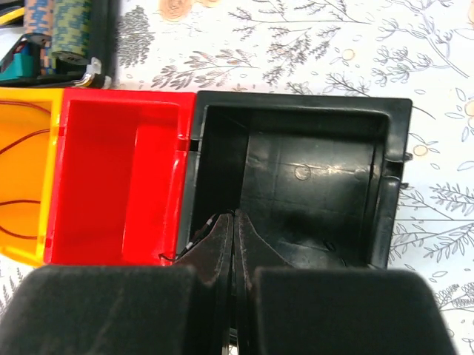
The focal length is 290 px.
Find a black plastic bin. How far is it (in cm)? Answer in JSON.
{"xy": [312, 164], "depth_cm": 22.8}
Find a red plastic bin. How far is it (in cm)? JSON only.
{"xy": [124, 140], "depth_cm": 27.9}
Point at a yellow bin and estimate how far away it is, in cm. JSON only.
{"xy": [27, 214], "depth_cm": 31.8}
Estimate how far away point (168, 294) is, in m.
0.032
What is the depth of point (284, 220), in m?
0.236
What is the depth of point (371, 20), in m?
0.218
